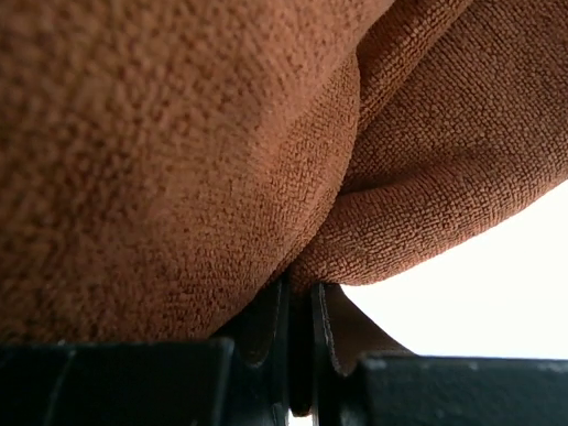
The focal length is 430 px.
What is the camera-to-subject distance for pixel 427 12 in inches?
4.01

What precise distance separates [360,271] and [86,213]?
0.275ft

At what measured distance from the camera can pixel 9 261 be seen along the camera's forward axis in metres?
0.05

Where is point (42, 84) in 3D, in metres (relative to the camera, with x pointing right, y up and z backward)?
(-0.023, 0.012, -0.042)

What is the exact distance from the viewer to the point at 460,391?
3.1cm

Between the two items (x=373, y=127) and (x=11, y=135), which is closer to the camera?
(x=11, y=135)

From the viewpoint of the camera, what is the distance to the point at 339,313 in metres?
0.10

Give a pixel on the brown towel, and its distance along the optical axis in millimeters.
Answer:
(164, 110), 55 millimeters

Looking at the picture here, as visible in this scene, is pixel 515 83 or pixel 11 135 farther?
pixel 515 83

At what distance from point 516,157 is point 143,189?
100 mm

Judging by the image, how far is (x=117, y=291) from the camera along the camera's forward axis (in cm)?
6.5

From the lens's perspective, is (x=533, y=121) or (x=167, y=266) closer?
(x=167, y=266)

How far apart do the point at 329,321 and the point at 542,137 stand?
7.8 cm

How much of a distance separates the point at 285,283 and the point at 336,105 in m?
0.05

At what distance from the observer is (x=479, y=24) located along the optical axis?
109 mm

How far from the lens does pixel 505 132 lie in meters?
0.11

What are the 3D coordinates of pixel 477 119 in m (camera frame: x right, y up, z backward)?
(0.052, 0.025, -0.114)

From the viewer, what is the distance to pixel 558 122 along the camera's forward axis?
113 millimetres
